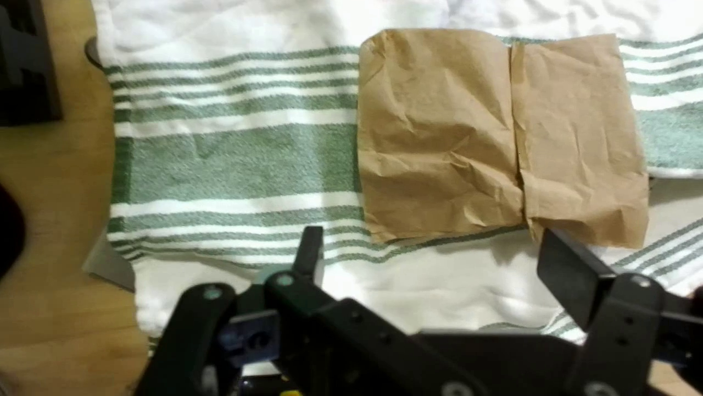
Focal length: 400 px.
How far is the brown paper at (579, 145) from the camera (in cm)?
30.5
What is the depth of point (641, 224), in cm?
29.1
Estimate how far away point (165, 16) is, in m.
0.318
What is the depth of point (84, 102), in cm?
32.8
